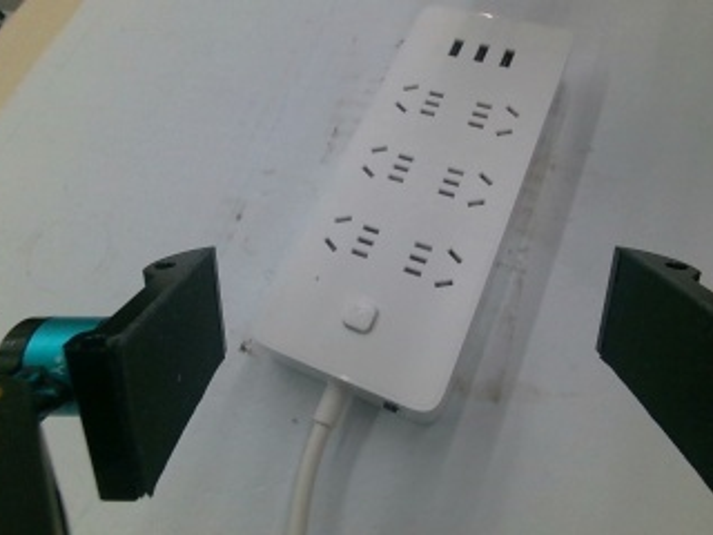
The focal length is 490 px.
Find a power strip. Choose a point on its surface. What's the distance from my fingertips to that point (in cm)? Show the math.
Where the fingertips would meet: at (409, 299), depth ≈ 11.4 cm
Power strip: at (368, 310), depth ≈ 20.1 cm
Ahead = object depth − fingertip depth = 20.1 − 11.4 = 8.7 cm
Right of the fingertips ≈ -0.9 cm
Down from the fingertips ≈ 1.1 cm
Straight-line distance = √(ahead² + right² + down²) = √(8.7² + (-0.9)² + 1.1²) = 8.8 cm
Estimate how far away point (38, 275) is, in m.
0.269
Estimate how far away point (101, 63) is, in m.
0.338
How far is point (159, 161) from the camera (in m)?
0.292
